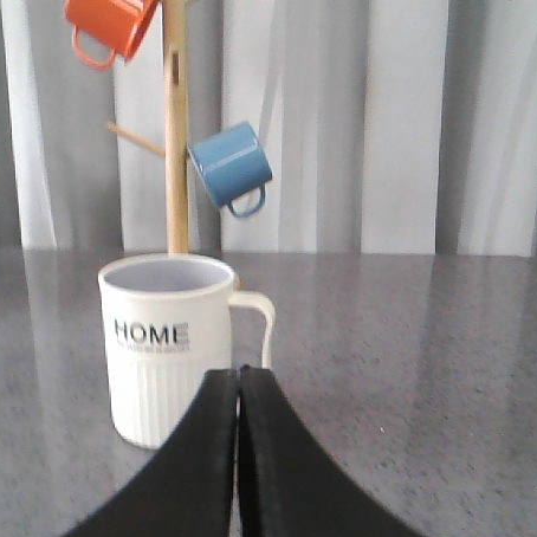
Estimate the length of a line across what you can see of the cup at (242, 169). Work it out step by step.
Real size ≈ 6.7 cm
Opposite edges: (205, 187), (266, 159)
Size in pixels = √((266 - 205)² + (187 - 159)²) = 67 px
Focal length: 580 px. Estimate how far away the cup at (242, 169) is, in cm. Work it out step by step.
Distance from the camera = focal length · real size / size in pixels = 580 · 6.7 / 67 = 58.0 cm
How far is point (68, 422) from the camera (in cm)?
37.2
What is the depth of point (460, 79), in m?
0.696
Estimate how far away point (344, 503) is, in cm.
6.9
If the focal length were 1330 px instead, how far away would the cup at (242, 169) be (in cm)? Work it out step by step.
Distance from the camera = focal length · real size / size in pixels = 1330 · 6.7 / 67 = 133.0 cm
